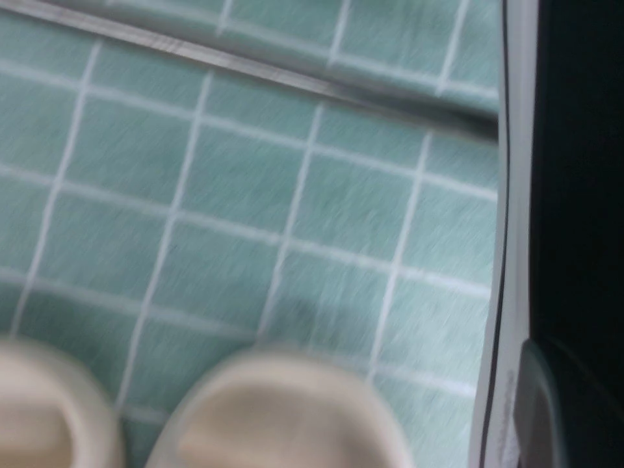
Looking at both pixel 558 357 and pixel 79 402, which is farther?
pixel 79 402

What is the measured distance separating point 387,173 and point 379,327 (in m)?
0.06

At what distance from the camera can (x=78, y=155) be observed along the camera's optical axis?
24.2 cm

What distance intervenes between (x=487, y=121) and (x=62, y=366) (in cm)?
19.6

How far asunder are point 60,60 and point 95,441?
0.500 ft

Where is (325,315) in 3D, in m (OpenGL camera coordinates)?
(0.005, -0.033, -0.239)

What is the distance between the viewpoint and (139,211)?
9.46 inches

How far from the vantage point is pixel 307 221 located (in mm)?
241

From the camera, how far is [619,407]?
0.09 m

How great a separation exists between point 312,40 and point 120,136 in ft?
0.29

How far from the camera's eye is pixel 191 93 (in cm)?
24.4

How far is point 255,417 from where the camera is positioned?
220 mm

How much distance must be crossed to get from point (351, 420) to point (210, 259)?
0.08 meters

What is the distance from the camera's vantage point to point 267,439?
22.1cm

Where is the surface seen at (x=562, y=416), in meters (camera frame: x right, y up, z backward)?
(0.037, -0.027, -0.087)

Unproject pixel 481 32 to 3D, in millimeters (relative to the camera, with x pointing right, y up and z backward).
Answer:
(71, 84, -247)

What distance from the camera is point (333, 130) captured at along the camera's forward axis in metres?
0.24

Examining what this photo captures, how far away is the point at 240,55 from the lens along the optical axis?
9.64 inches

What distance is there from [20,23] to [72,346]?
0.442 feet

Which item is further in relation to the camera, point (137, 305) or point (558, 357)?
point (137, 305)
